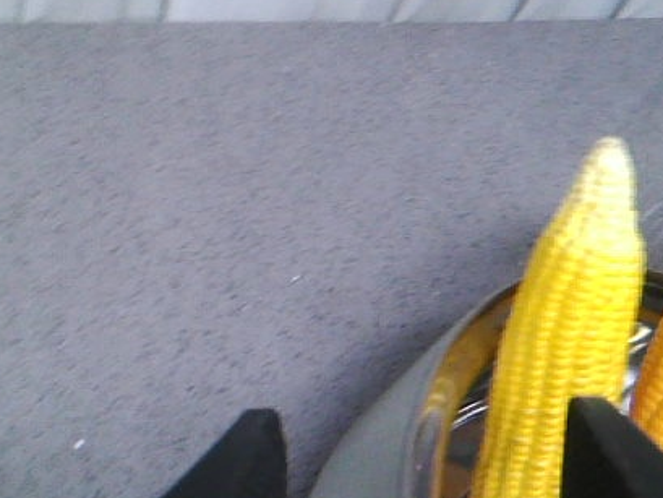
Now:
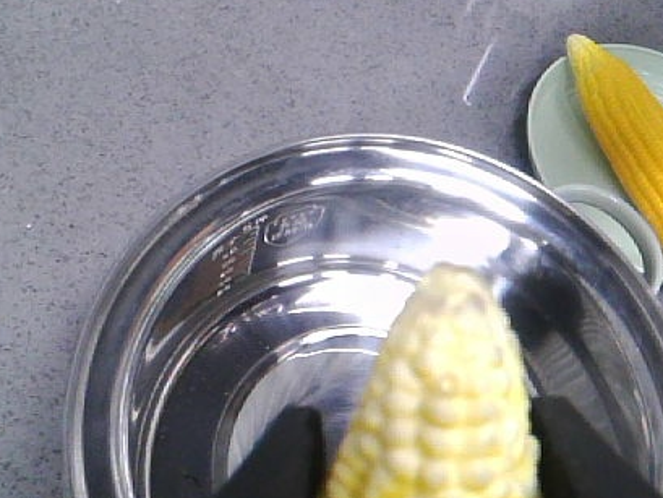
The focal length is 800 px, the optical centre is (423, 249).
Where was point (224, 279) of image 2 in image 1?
hidden
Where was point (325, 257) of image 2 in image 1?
hidden
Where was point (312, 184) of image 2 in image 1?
hidden
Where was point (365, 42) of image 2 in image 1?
hidden
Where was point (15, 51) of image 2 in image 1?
[317, 130]
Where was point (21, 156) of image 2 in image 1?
[303, 217]
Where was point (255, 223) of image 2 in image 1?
hidden
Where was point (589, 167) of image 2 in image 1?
out of view
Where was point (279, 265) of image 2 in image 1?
hidden
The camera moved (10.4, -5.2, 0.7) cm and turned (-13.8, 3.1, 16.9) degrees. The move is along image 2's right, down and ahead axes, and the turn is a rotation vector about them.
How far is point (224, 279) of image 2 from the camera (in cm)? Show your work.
In image 1: hidden, so can't triangulate
Depth ~ 34.1 cm
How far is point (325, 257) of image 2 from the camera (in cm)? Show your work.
In image 1: hidden, so can't triangulate
Depth ~ 37.0 cm
